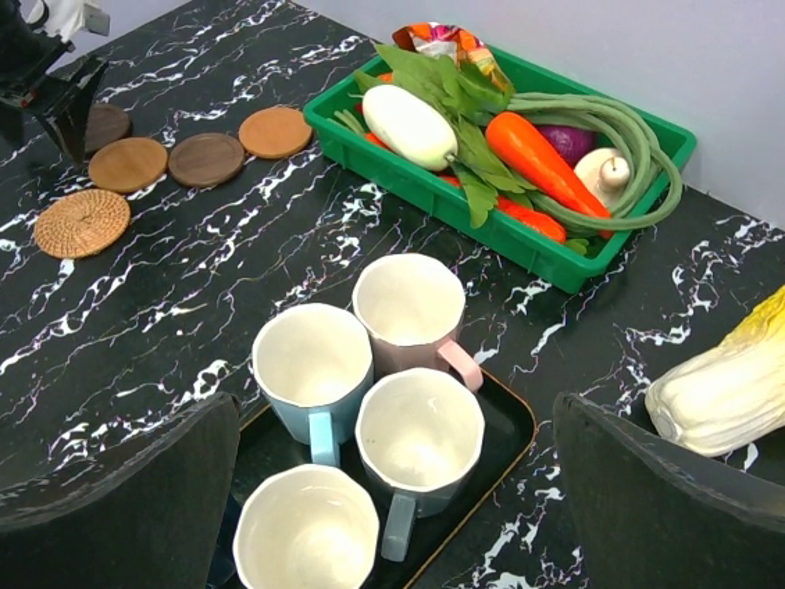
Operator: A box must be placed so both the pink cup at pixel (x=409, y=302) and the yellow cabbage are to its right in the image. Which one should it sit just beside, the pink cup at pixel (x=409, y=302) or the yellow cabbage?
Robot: The pink cup
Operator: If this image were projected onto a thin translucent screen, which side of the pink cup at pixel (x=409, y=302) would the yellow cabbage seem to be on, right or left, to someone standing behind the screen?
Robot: Left
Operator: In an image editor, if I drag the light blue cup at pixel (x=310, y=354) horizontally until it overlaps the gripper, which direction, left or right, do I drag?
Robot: Right
